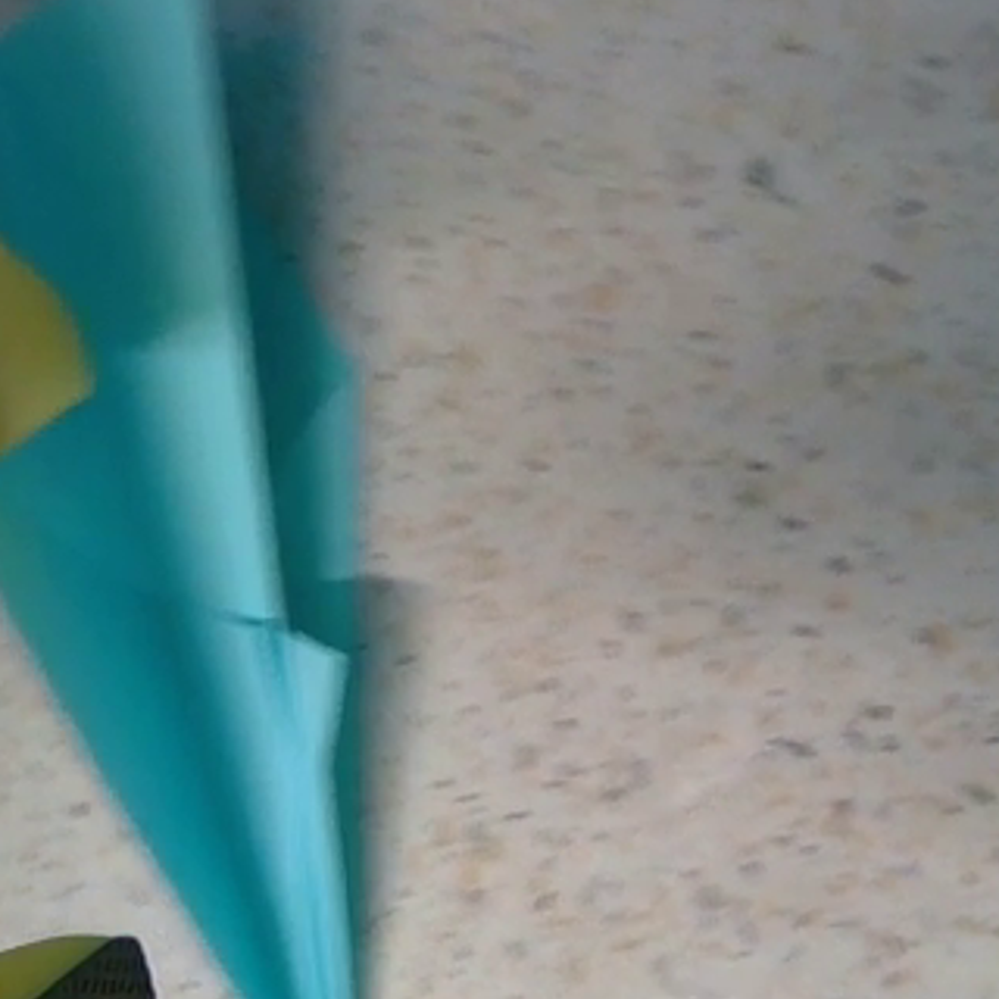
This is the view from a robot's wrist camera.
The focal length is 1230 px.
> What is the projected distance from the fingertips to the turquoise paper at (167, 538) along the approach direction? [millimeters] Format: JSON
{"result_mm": 102}
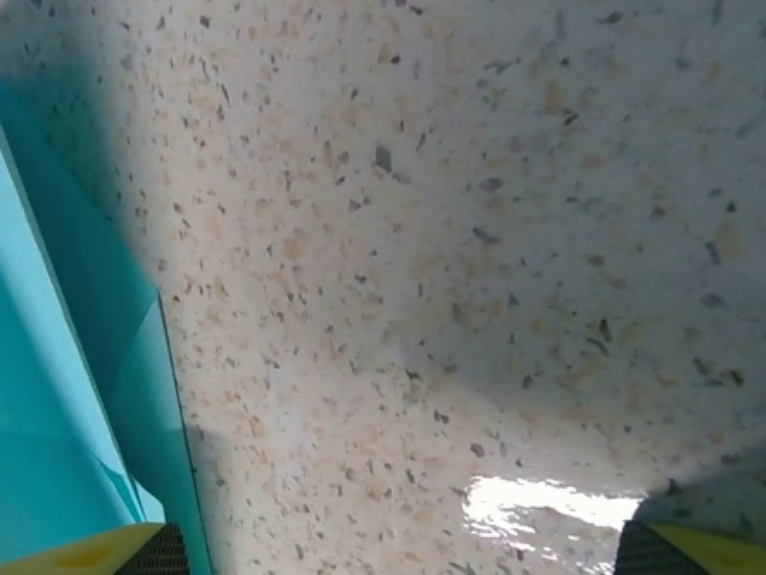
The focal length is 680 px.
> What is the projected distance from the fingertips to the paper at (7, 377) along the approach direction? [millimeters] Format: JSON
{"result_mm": 66}
